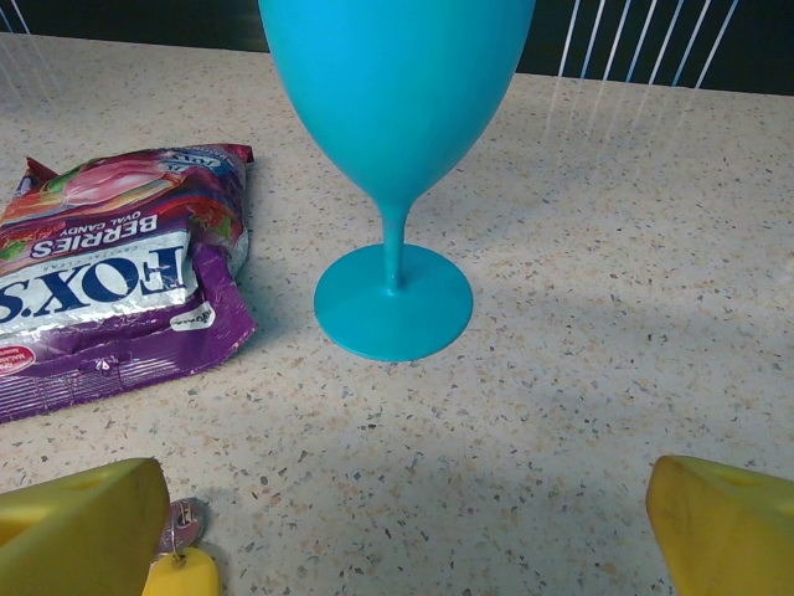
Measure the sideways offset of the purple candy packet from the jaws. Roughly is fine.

Left: 5in.

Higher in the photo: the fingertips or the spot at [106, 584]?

The fingertips.

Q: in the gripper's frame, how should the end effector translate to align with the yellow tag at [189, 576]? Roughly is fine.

Left: 3in; down: 3in.

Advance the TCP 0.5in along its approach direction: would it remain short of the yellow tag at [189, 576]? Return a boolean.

True

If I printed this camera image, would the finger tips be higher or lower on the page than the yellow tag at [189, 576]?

Higher.

